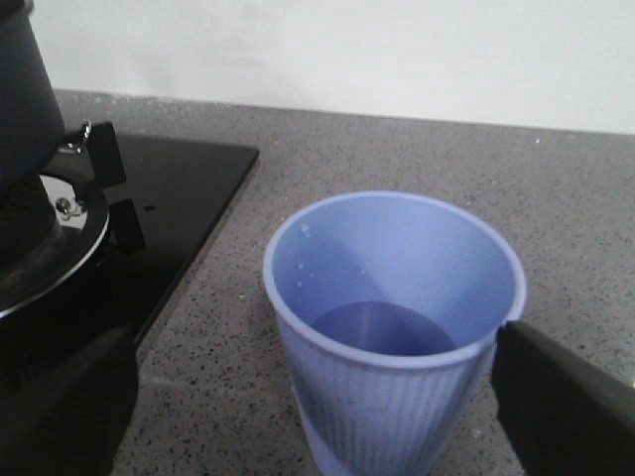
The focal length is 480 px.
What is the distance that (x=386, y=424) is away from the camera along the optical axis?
5.93 inches

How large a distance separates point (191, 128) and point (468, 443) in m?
0.37

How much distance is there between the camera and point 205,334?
0.884 ft

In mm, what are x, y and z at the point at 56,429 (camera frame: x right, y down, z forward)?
(-40, 31, 74)

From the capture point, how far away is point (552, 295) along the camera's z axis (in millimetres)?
296

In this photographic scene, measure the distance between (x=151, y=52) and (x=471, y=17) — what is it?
315 mm

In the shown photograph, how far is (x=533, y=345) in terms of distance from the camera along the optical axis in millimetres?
94

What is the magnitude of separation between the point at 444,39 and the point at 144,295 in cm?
33.8

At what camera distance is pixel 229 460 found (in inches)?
8.39

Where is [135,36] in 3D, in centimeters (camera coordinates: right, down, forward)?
(-18.8, -19.4, 49.6)

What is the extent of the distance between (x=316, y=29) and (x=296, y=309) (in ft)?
1.13

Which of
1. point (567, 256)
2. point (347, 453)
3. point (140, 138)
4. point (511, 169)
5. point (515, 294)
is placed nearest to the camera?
point (515, 294)

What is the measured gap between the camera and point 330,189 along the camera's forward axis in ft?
1.28

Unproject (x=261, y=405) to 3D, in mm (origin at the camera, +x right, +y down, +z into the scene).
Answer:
(-29, 86, 235)

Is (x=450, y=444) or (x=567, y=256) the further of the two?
(x=567, y=256)

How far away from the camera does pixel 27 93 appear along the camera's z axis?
0.865 feet

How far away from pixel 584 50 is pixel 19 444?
0.48m

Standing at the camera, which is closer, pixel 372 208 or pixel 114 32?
pixel 372 208

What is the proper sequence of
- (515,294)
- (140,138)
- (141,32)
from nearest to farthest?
(515,294)
(140,138)
(141,32)

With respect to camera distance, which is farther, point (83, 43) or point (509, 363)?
point (83, 43)

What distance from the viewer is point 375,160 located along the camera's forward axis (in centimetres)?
42.7

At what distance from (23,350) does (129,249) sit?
0.09 meters

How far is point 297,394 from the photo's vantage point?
0.18 metres
